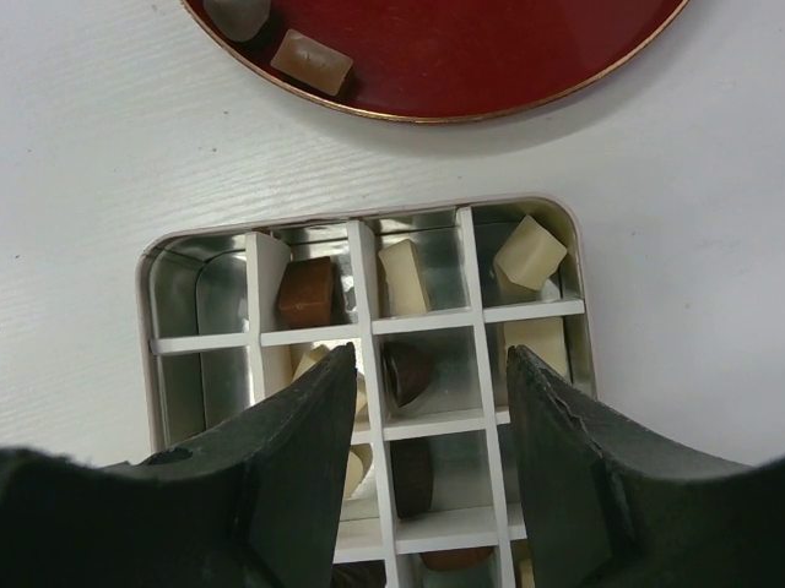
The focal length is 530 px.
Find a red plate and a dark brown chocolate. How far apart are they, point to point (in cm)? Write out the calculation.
Red plate: at (461, 60), depth ≈ 26.9 cm
Dark brown chocolate: at (306, 288), depth ≈ 23.6 cm
Offset in the image plane ≈ 13.7 cm
Depth offset = 26.9 - 23.6 = 3.3 cm
Distance = √(offset in the image plane² + depth offset²) = √(13.7² + 3.3²) = 14.1 cm
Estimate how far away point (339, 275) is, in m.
0.260
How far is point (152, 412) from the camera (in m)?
0.211
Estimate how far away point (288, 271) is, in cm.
24.7
